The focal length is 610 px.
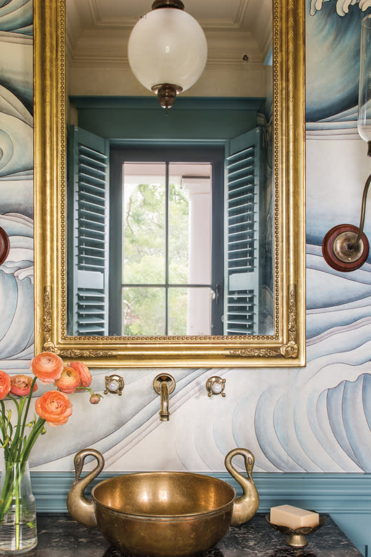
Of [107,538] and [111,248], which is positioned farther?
[111,248]

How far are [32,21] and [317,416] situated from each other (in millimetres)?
1326

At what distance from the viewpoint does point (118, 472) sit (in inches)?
63.9

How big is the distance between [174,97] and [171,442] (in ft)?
3.02

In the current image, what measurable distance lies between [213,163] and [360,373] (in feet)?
2.28

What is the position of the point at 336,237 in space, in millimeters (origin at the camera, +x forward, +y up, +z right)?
(1656, 107, 401)

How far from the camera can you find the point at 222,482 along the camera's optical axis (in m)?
1.41

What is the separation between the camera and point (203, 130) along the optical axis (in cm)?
164

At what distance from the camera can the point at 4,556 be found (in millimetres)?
1265

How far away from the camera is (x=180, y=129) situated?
164 centimetres

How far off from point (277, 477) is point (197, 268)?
0.60 m

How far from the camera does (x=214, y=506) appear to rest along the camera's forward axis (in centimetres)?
142

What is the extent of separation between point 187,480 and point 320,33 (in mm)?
1238

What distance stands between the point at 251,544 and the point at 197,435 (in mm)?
356

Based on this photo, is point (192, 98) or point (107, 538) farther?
point (192, 98)

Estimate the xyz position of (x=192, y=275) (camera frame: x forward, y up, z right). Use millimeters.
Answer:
(1621, 6, 17)

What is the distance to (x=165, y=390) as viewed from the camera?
158 centimetres

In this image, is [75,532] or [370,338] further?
[370,338]

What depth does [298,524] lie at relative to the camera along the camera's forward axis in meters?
1.37

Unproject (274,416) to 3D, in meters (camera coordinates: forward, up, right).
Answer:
(1.65, -0.37, 0.24)

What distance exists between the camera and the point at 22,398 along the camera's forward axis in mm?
1393
